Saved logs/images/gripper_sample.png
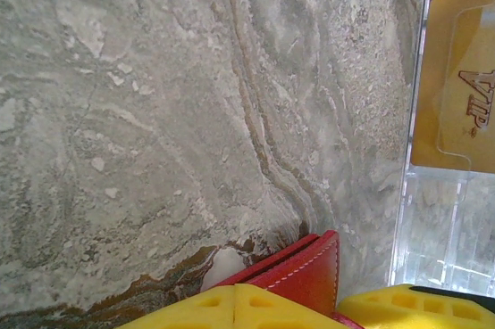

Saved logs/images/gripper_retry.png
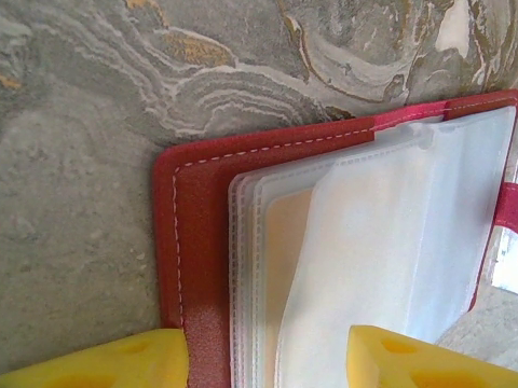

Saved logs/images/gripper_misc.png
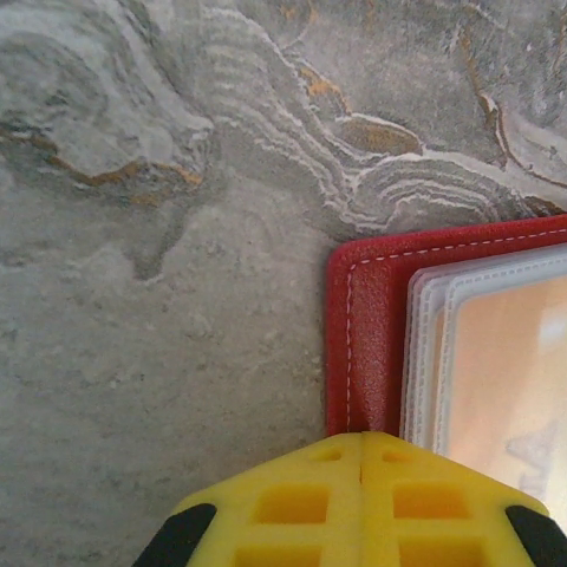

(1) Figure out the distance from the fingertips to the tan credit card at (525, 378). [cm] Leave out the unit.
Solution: 3.8
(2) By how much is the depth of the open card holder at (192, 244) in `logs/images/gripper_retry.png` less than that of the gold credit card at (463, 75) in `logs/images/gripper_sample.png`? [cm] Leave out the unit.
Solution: 8.9
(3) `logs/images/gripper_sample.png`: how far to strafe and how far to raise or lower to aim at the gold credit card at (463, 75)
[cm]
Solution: 11.5 right; 4.1 up
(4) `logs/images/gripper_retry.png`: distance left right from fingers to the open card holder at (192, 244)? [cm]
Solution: 1.4 left
